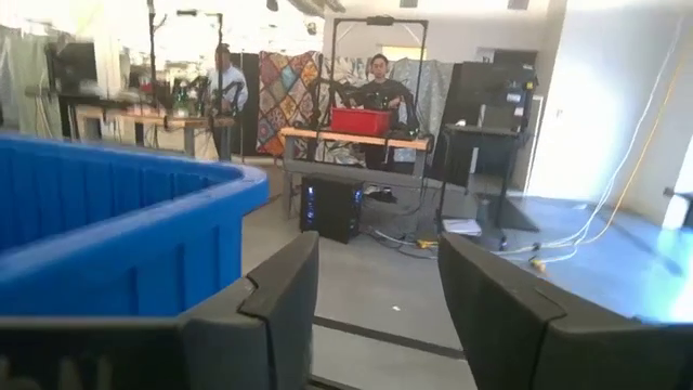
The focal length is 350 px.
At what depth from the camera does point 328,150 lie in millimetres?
3396

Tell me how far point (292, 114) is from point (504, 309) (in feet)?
18.366

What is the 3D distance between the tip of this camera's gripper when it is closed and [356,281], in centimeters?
221.8

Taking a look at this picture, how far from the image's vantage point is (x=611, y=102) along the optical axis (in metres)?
4.035

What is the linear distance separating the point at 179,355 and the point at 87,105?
164.59 inches

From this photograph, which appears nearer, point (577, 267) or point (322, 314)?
point (322, 314)

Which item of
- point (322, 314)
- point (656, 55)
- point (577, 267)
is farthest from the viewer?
point (656, 55)

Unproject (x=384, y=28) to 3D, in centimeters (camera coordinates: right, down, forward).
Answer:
(44.0, -180.2, 385.0)

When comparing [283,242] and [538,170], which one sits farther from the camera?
[538,170]

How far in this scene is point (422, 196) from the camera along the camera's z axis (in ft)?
9.668

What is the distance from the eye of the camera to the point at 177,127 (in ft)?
10.223

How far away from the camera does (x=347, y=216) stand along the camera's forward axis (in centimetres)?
276.2

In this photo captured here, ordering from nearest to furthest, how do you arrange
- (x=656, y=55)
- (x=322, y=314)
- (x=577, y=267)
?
(x=322, y=314) < (x=577, y=267) < (x=656, y=55)

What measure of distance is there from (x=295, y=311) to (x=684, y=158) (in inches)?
197.95

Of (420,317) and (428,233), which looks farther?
(428,233)

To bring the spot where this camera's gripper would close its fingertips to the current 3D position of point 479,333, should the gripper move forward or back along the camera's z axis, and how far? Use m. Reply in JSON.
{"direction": "back", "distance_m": 0.028}

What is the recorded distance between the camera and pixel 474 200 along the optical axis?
10.529 ft

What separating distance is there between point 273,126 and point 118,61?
2356 mm

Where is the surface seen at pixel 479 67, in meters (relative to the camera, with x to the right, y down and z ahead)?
(1.074, -0.999, 2.797)

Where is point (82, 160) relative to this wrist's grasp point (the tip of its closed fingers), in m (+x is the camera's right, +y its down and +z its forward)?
(-0.242, -0.046, 0.198)

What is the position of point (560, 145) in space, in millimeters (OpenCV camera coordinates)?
(2642, -575, 4276)

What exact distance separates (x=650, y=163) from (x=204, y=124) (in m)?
4.881

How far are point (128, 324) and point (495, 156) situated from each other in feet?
10.747

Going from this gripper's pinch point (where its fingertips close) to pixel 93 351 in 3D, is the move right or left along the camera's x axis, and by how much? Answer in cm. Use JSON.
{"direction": "left", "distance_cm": 3.6}

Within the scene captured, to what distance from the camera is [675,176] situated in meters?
3.725

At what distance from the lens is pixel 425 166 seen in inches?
111.47

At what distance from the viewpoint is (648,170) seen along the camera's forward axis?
400.2cm
